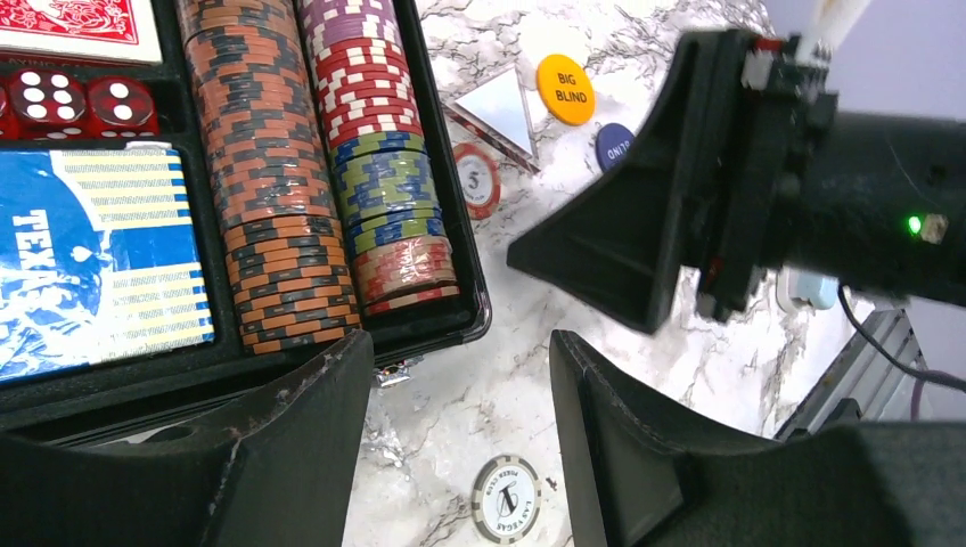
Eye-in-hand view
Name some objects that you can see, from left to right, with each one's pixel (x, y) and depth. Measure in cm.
1. red die: [46, 103], 14.5 cm
2. red die: [120, 106], 15.6 cm
3. red poker chip: [337, 62], 18.8 cm
4. red poker chip: [342, 97], 18.7 cm
5. red poker chip: [369, 113], 18.6 cm
6. red poker chip: [387, 80], 19.1 cm
7. red poker chip: [477, 172], 26.9 cm
8. white triangular object: [499, 103], 28.0 cm
9. white poker chip: [507, 494], 23.9 cm
10. yellow big blind button: [564, 88], 32.0 cm

